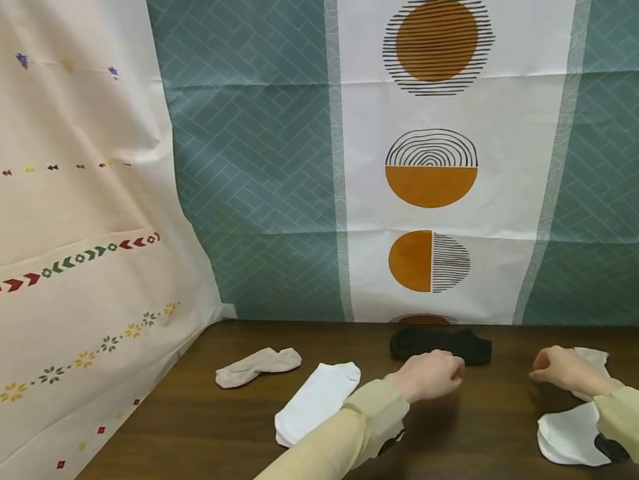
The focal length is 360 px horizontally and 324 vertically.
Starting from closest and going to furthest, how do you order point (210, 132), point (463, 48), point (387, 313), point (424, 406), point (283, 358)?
point (463, 48)
point (424, 406)
point (210, 132)
point (283, 358)
point (387, 313)

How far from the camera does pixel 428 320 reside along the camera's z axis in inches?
28.51

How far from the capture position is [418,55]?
1.709ft

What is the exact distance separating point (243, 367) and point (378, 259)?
1.055ft

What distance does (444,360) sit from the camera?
1.534 ft

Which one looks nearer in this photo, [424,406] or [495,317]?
[424,406]

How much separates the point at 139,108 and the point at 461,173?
1.659ft

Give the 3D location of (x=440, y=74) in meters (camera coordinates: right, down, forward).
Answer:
(0.182, -0.277, 0.521)

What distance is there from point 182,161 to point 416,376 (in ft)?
1.682

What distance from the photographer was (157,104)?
58.1 centimetres

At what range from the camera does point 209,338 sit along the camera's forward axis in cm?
78.1

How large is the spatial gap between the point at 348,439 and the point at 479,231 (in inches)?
16.17

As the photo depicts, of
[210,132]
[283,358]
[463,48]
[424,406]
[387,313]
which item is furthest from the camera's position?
[387,313]

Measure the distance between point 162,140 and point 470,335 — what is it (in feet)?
2.114

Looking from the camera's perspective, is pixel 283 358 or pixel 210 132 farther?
pixel 283 358

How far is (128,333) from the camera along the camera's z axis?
63.1cm

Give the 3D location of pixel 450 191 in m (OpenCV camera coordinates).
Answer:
(0.222, -0.092, 0.582)

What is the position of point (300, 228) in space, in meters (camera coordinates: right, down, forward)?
(-0.033, -0.022, 0.656)

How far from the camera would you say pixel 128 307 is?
2.084ft

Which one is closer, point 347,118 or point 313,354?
point 347,118

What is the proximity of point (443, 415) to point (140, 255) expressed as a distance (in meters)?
0.560

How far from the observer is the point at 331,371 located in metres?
0.621

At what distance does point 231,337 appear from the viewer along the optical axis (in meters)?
0.771
